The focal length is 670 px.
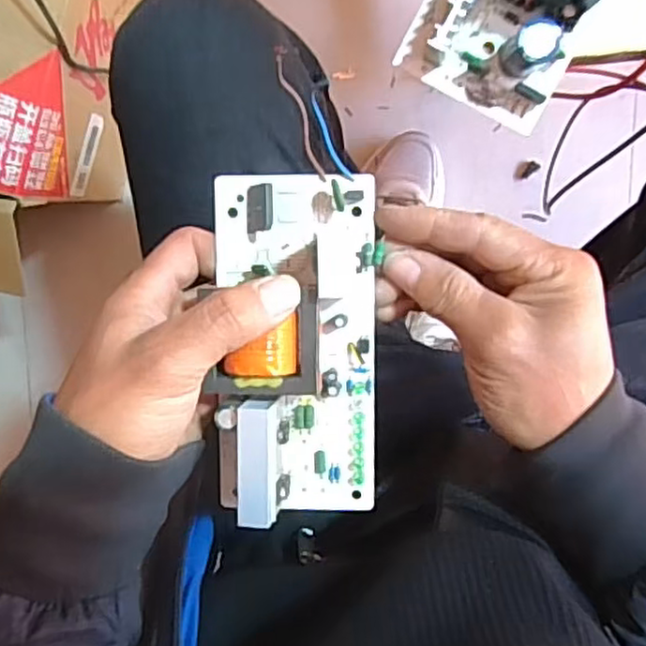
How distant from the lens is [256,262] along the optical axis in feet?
1.08

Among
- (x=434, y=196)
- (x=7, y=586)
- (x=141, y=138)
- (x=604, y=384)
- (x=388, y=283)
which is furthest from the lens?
(x=434, y=196)

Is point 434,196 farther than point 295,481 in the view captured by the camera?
Yes

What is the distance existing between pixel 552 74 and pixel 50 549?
0.975 feet

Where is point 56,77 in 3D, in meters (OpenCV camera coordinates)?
(-0.234, -0.217, 0.591)

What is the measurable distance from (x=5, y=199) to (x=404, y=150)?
442 millimetres

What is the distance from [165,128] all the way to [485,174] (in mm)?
564

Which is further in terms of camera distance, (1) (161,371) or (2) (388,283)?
(2) (388,283)

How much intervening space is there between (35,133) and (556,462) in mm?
518

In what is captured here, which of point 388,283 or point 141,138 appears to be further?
point 141,138

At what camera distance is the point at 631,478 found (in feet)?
0.96

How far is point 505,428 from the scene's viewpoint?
0.995 ft

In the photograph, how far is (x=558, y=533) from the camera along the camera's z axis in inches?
12.74

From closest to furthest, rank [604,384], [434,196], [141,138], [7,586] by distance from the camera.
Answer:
[7,586] < [604,384] < [141,138] < [434,196]

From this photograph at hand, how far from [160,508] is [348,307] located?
0.13m

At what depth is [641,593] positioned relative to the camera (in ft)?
0.96

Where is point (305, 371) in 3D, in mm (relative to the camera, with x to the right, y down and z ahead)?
(-8, 22, 301)

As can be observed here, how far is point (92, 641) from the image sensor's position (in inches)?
10.76

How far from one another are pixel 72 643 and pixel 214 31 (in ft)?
1.00

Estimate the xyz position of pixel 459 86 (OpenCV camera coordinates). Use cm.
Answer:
(6.3, -11.0, 31.1)

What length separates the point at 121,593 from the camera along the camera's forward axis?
0.30 metres

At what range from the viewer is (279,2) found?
2.744 feet

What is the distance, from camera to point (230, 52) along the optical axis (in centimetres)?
36.8
